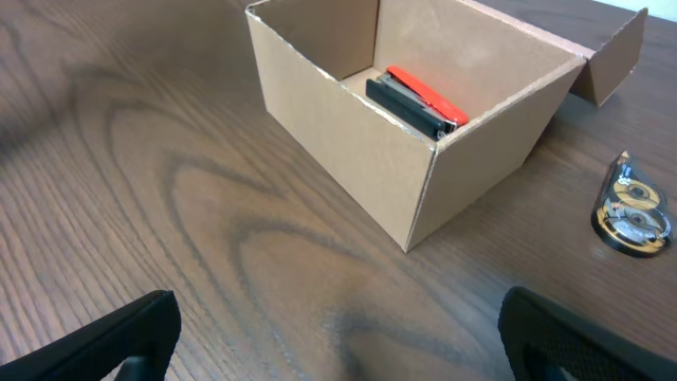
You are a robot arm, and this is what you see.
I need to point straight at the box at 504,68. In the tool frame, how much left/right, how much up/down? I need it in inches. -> right by 4.8, up by 1.9
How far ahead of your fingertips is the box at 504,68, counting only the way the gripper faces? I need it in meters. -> 0.195
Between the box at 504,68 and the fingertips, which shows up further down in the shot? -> the fingertips
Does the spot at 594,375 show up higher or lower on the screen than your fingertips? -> lower
